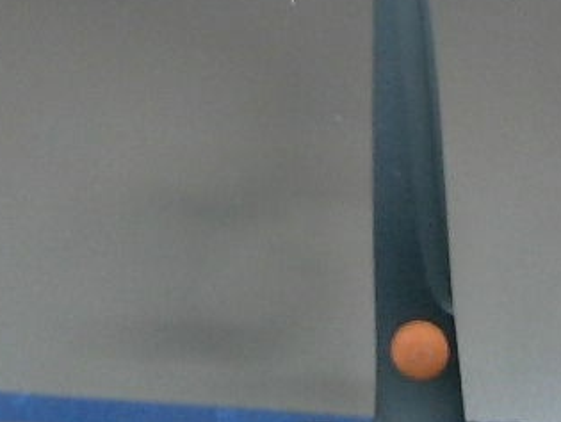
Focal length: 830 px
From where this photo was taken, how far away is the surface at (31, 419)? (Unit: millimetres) 258
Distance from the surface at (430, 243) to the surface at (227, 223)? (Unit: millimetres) 102
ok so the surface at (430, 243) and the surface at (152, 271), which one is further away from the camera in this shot surface at (152, 271)
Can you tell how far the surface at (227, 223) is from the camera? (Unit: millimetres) 242
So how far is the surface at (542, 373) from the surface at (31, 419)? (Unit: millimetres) 154
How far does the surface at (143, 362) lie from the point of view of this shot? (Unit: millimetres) 251
